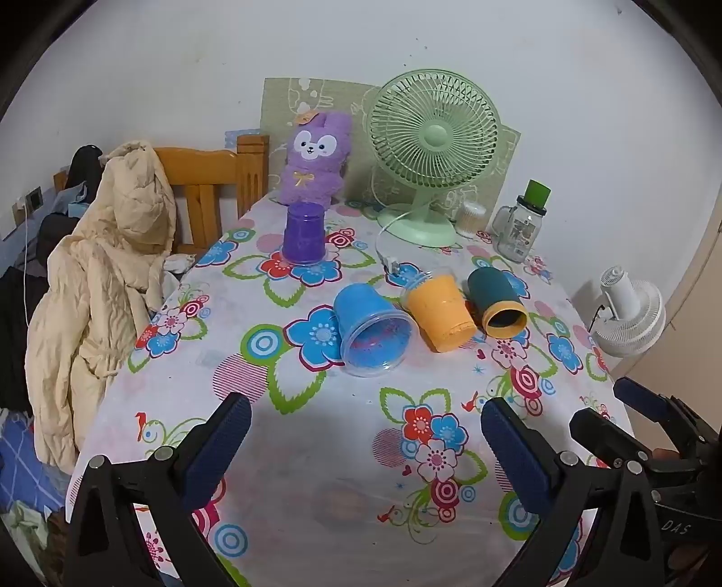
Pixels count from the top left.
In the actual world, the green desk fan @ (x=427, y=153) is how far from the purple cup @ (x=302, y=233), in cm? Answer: Approximately 22.5 cm
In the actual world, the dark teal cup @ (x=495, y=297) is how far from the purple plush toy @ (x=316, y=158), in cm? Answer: Approximately 41.8 cm
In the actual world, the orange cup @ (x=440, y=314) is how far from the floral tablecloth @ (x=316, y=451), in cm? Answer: Approximately 18.8 cm
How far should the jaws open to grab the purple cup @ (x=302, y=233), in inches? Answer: Approximately 2.3 in
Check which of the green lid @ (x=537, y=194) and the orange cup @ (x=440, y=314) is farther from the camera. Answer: The green lid
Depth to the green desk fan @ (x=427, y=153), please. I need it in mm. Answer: Approximately 365 mm
